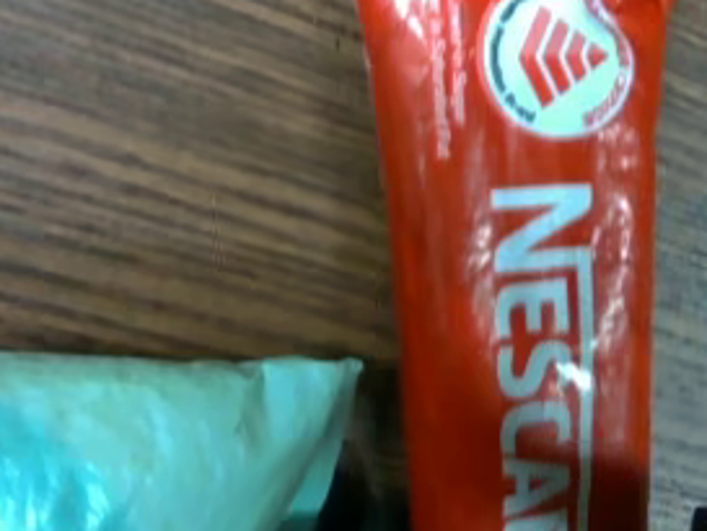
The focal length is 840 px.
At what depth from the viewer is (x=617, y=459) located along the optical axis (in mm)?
85

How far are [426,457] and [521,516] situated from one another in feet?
0.038

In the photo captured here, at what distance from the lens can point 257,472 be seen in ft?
0.256

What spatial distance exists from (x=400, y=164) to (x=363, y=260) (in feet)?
0.052

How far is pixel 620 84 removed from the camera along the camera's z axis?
0.256ft

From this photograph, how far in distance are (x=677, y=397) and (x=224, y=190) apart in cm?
6.0

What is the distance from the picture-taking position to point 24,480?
0.073m

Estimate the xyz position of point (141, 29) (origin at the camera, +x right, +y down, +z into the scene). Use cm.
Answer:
(-1.9, -2.2, 8.5)

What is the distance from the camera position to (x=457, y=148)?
0.077 meters

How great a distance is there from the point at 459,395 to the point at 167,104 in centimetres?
4.0

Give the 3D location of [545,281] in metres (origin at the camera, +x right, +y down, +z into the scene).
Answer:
(0.019, 0.002, 0.080)

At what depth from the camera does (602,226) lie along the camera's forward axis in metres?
0.080

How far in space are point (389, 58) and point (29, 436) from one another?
0.043 m

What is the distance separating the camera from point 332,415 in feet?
0.276

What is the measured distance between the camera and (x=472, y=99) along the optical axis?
0.250 ft

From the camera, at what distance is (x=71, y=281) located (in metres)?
0.091

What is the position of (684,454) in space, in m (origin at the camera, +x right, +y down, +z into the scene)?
(0.043, 0.025, 0.105)

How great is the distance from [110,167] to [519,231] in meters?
0.040
